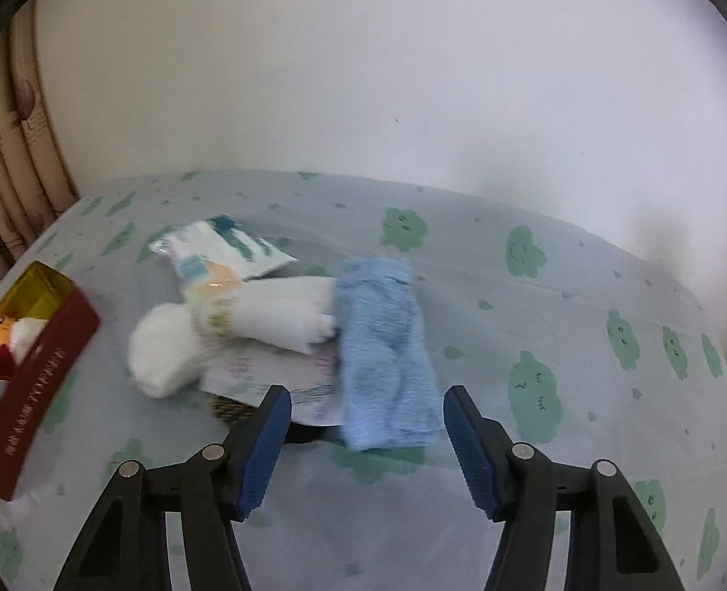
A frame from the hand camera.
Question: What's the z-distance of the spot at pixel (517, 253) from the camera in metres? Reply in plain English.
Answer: Maybe 0.271 m.

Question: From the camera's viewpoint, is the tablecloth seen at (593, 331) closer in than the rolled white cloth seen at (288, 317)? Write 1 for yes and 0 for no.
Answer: 0

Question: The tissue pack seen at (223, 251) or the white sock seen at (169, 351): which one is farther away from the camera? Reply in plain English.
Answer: The tissue pack, I'd say.

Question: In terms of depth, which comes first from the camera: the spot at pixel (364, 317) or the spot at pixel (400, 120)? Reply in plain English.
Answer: The spot at pixel (364, 317) is closest.

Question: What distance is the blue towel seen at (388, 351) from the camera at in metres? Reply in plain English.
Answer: I'd say 0.154 m.

